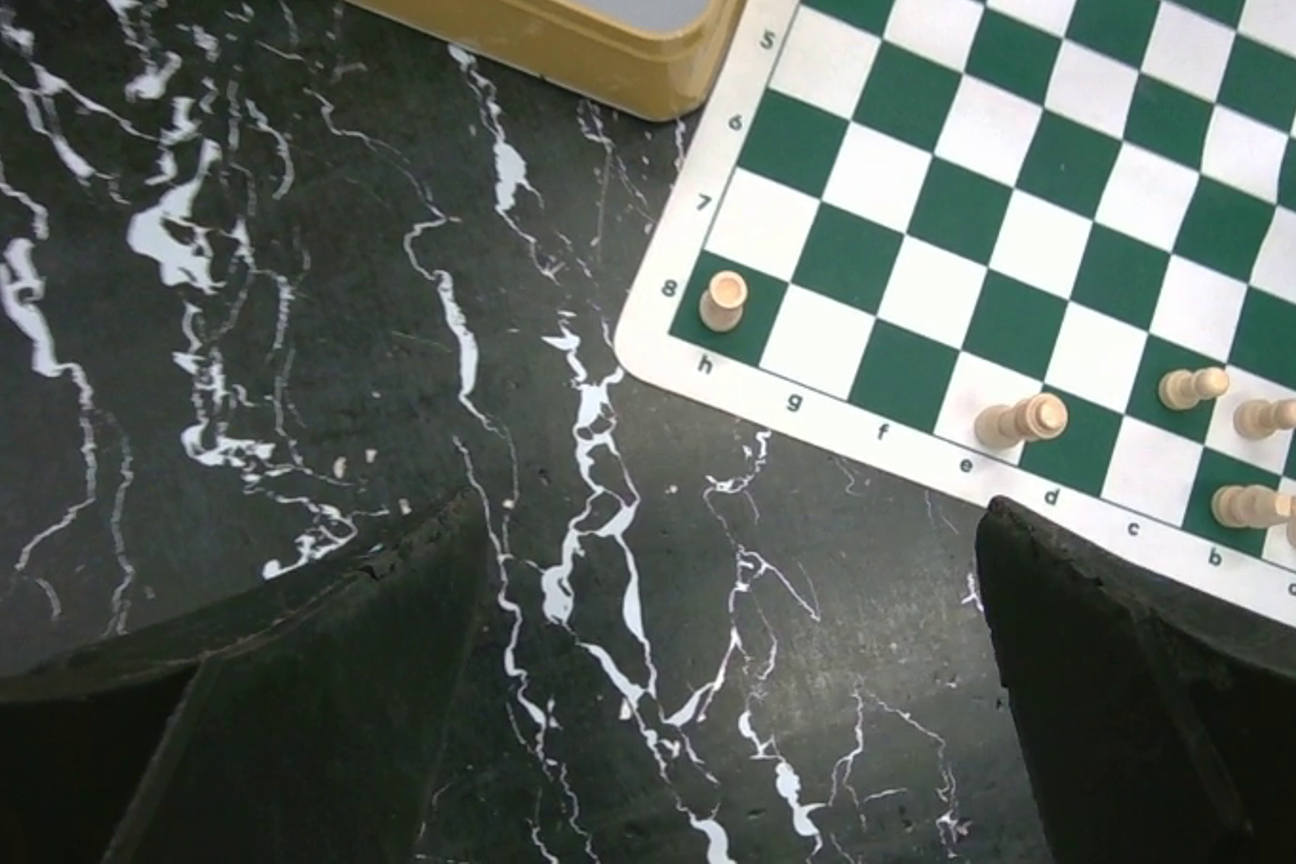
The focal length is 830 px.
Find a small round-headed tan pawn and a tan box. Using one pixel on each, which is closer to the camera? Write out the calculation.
Small round-headed tan pawn: pixel (1197, 387), depth ≈ 32.0 cm
Tan box: pixel (608, 21), depth ≈ 27.0 cm
Comparison: 27.0 < 32.0
Answer: tan box
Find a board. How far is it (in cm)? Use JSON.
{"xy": [1068, 174], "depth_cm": 34.4}
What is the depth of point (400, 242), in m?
0.311
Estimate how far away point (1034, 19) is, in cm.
35.1
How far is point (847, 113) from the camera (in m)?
0.336
